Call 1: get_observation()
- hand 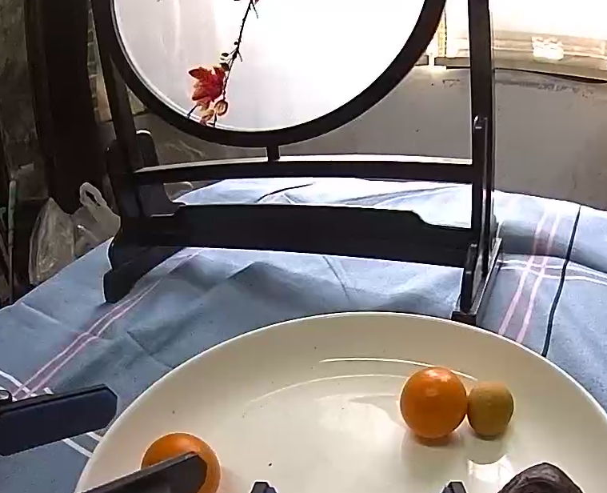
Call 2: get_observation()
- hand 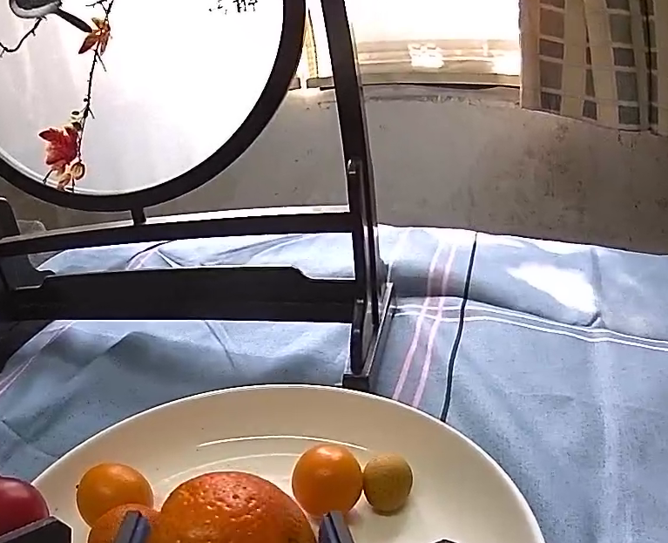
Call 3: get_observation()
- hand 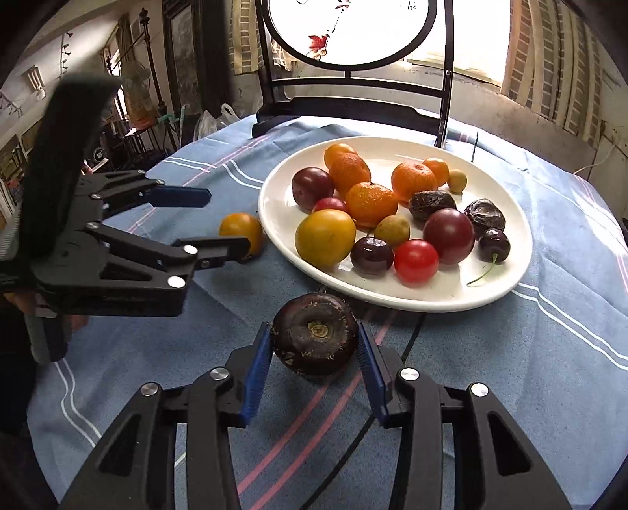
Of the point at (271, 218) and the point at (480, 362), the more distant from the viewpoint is the point at (271, 218).
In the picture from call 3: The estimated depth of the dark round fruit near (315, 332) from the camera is 4.3 inches.
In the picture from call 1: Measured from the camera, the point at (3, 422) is 5.5 inches away.
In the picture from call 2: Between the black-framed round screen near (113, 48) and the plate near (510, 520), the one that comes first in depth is the plate.
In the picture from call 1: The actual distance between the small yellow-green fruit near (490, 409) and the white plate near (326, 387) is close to 3.9 inches.
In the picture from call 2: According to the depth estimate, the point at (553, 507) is 9.5 inches from the camera.
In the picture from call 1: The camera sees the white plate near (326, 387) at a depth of 10.9 inches.
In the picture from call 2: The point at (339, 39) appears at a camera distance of 12.0 inches.
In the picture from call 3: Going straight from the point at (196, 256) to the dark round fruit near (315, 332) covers 2.9 inches.
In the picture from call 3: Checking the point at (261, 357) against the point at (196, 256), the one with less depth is the point at (261, 357).
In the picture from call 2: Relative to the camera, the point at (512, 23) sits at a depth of 34.8 inches.
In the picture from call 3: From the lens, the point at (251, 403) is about 2.7 inches away.
